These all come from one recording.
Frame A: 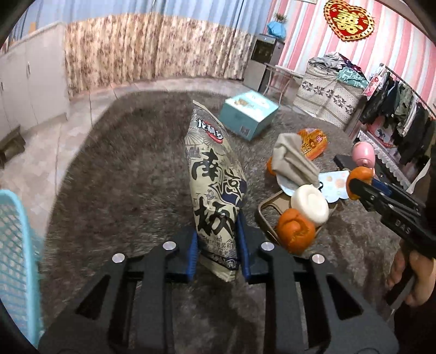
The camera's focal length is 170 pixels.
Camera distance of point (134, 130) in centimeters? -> 22.7 cm
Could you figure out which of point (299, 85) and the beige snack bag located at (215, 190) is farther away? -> point (299, 85)
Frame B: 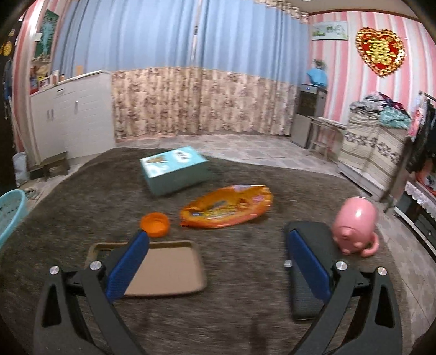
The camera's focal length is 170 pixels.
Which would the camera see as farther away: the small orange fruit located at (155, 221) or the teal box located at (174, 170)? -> the teal box
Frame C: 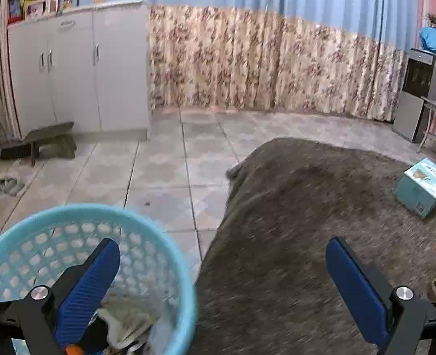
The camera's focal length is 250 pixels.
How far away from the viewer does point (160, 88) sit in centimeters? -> 208.8 cm
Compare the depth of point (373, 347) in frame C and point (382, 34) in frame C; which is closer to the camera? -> point (373, 347) in frame C
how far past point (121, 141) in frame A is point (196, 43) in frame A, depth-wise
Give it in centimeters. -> 162.6 cm
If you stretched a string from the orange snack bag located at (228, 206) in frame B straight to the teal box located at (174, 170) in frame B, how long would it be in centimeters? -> 10.9 cm
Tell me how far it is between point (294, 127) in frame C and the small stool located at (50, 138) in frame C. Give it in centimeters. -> 188.3 cm
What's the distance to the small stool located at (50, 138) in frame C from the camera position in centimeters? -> 132.9 cm
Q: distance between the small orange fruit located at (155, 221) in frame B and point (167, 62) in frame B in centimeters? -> 218.9 cm
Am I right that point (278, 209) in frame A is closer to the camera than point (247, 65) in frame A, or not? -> yes
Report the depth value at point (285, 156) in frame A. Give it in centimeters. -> 20.8 cm
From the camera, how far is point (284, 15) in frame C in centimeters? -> 186.0 cm
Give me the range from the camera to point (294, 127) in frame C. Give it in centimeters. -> 208.4 cm
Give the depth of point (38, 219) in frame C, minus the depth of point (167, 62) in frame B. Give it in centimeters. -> -147.5 cm
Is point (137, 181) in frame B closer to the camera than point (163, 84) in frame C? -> yes
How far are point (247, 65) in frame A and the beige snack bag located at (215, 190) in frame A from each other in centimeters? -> 303.7 cm
